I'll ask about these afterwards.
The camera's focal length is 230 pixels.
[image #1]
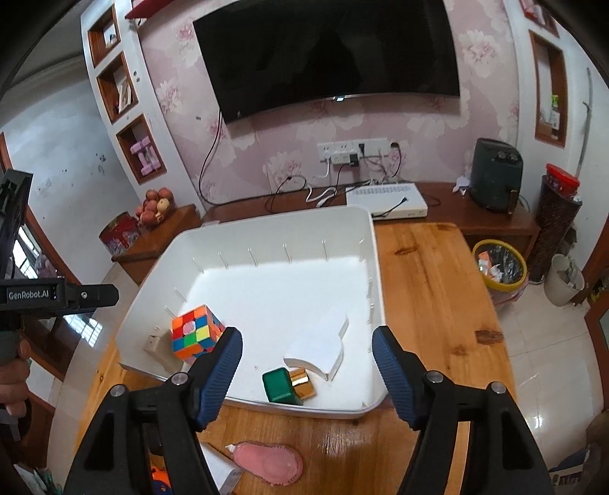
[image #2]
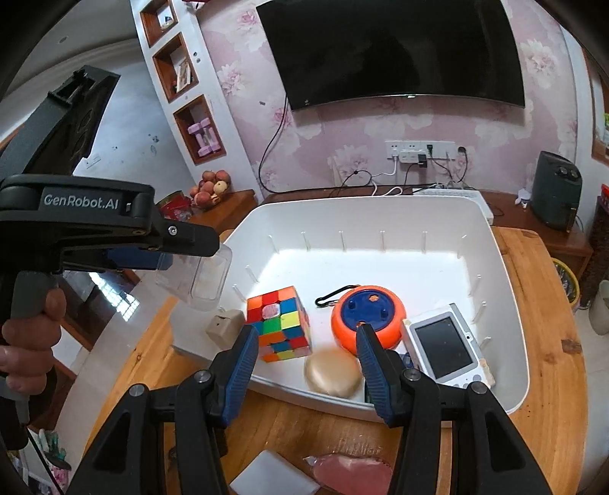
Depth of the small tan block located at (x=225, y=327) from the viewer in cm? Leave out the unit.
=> 22
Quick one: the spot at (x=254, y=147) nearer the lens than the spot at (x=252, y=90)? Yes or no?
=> no
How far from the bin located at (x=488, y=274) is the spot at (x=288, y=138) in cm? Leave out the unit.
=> 114
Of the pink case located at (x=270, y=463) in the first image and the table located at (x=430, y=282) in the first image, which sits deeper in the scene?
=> table
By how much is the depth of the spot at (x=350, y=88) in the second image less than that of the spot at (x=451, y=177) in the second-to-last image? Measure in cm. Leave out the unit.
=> 23
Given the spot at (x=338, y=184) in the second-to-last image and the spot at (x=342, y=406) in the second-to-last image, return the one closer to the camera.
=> spot at (x=342, y=406) in the second-to-last image
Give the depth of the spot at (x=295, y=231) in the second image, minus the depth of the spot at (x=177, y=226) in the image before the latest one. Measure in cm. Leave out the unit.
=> -68
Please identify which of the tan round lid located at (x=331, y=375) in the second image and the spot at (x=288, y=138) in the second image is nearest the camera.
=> tan round lid located at (x=331, y=375) in the second image
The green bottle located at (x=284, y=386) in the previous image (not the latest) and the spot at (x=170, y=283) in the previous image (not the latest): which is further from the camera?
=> spot at (x=170, y=283) in the previous image (not the latest)
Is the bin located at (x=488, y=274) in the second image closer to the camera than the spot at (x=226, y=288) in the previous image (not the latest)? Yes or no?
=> yes
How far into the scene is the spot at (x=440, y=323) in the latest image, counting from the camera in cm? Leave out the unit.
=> 17
